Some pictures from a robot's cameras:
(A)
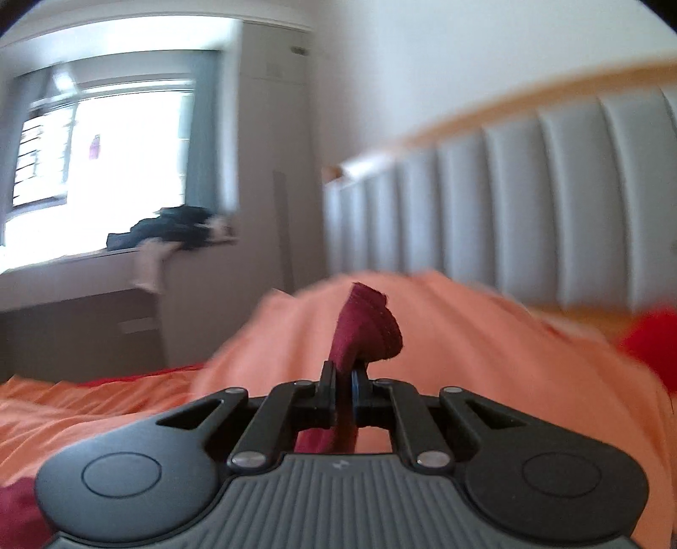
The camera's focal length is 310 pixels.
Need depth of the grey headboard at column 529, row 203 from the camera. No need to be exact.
approx. 56 cm
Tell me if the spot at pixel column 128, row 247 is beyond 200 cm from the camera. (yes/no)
no
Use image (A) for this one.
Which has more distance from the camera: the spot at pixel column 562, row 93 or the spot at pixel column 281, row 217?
the spot at pixel column 281, row 217
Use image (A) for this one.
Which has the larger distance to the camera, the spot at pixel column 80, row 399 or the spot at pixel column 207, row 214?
the spot at pixel column 207, row 214
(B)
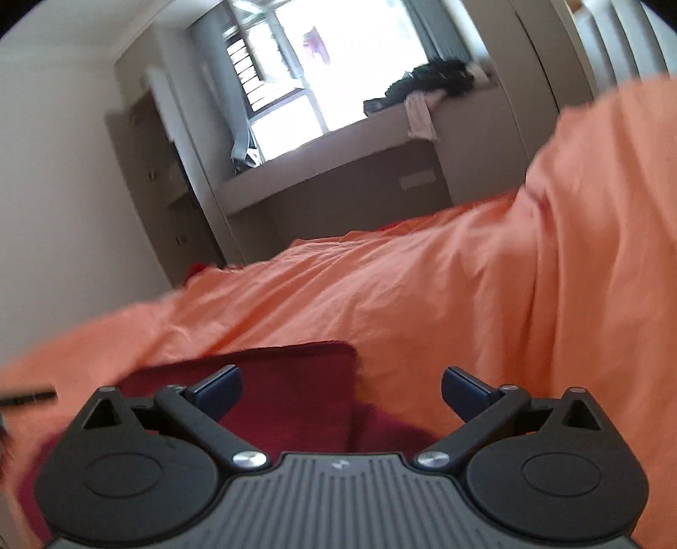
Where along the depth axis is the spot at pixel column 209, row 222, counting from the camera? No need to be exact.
approx. 180 cm
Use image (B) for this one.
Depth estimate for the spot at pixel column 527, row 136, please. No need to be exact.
approx. 130 cm
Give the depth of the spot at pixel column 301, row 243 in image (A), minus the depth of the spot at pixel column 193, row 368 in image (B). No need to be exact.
149 cm
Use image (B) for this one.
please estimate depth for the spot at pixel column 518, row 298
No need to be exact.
approx. 23 cm
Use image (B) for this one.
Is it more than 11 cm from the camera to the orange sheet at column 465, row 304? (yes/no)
yes
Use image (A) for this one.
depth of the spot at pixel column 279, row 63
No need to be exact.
approx. 163 cm
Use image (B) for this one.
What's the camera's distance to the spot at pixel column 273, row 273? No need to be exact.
approx. 65 cm
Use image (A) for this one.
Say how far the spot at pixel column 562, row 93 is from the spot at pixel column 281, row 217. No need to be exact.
approx. 153 cm
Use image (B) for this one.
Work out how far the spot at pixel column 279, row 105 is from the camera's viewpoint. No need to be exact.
approx. 213 cm
